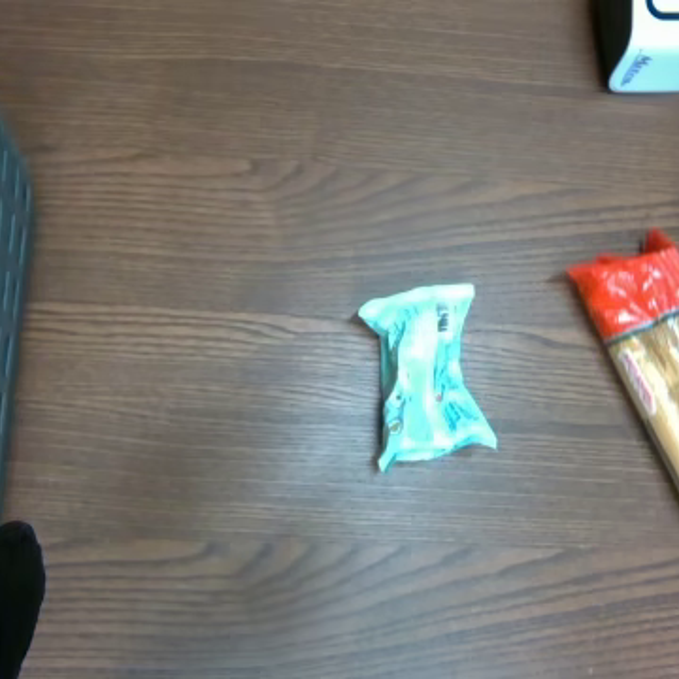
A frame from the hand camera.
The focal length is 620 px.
Looking at this photo, what's the depth of the teal packet?
Its depth is about 42 centimeters.
right of the claw: the teal packet? Write 1 for yes and 0 for no.
1
